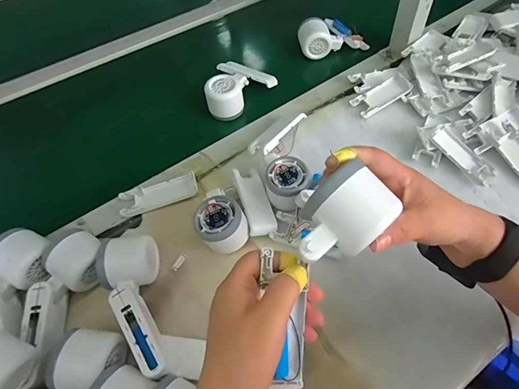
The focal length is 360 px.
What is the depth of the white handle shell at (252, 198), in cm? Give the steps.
Edges: (235, 168), (256, 236)
Physical size ≈ 9.8 cm
Size in pixels = sqrt((256 - 235)^2 + (236 - 168)^2) = 71 px
Depth = focal length * physical size / size in pixels = 360 * 9.8 / 71 = 49.7 cm
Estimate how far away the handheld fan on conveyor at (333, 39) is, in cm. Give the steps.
Edges: (300, 49), (362, 37)
Physical size ≈ 12.3 cm
Size in pixels = sqrt((362 - 300)^2 + (49 - 37)^2) = 63 px
Depth = focal length * physical size / size in pixels = 360 * 12.3 / 63 = 70.3 cm
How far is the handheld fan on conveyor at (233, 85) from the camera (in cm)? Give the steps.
Edges: (213, 117), (266, 73)
Physical size ≈ 11.8 cm
Size in pixels = sqrt((266 - 213)^2 + (117 - 73)^2) = 69 px
Depth = focal length * physical size / size in pixels = 360 * 11.8 / 69 = 61.6 cm
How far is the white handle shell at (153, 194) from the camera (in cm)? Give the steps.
Edges: (119, 210), (197, 186)
Physical size ≈ 11.7 cm
Size in pixels = sqrt((197 - 119)^2 + (210 - 186)^2) = 82 px
Depth = focal length * physical size / size in pixels = 360 * 11.7 / 82 = 51.4 cm
